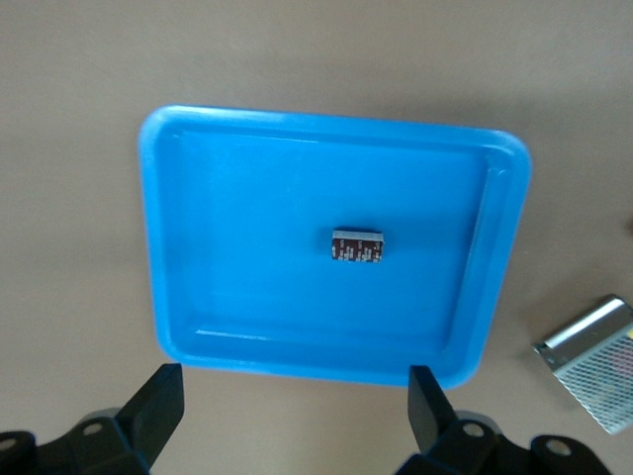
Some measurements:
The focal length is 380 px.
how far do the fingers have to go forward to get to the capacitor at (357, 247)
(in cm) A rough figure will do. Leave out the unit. 19
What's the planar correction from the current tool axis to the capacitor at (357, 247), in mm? 44 to the right and 40 up
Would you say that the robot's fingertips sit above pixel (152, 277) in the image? no
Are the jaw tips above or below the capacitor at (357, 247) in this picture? below
